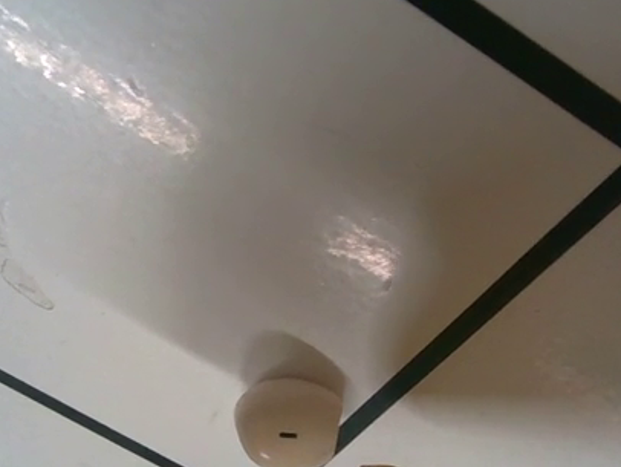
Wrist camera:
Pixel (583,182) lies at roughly eight centimetres from the camera.
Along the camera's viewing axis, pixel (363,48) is seven centimetres out.
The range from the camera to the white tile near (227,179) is nine centimetres.
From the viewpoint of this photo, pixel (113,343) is eleven centimetres away.
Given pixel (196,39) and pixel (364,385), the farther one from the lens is pixel (364,385).
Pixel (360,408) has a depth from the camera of ten centimetres.
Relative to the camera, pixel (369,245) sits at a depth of nine centimetres.
